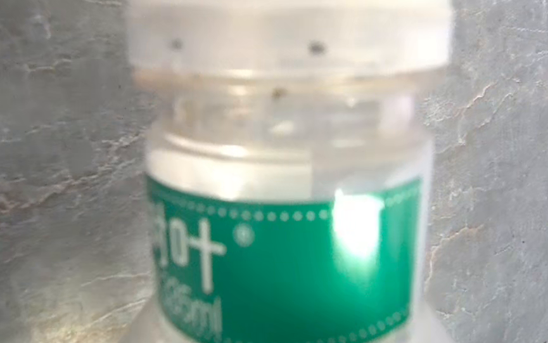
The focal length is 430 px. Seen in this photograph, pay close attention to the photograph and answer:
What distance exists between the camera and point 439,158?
285mm

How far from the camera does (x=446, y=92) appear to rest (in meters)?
0.28

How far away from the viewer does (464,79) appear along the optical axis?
30.0cm

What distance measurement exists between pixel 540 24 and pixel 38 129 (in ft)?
1.38

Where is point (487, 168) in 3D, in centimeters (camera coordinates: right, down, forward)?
(16.9, -0.2, 33.4)

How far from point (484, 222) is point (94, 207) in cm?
30.2

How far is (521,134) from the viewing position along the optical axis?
1.231 ft

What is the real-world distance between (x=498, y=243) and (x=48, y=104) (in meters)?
0.36

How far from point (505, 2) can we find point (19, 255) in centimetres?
36.1

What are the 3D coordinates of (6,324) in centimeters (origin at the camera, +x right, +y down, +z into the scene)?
(-8.0, 4.3, 13.0)

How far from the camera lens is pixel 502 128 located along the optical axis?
0.35 metres

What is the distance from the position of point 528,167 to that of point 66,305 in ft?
1.30

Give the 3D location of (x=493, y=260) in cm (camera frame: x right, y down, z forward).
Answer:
(18.6, 7.0, 35.7)

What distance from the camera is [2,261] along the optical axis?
0.419 ft

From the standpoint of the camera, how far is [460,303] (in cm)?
32.3

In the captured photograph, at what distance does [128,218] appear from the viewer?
0.15 metres

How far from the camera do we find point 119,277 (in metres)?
0.15
